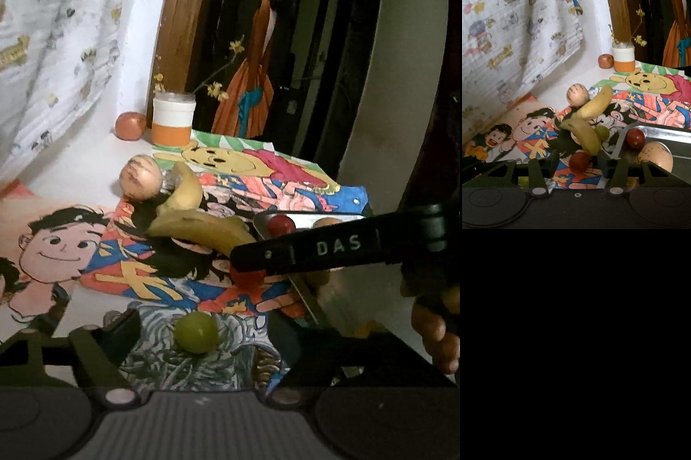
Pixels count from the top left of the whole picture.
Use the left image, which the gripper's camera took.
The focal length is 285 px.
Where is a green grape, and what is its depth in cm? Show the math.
Pixel: (196, 331)
Opposite edges: (173, 339), (218, 328)
Size in pixels = sqrt((218 - 173)**2 + (339 - 328)**2) = 46 px
Physical size ~ 2.8 cm
Depth = focal length * physical size / size in pixels = 285 * 2.8 / 46 = 17.3 cm
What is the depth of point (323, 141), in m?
2.20
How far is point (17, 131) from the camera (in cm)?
22.8
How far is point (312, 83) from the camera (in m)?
2.06
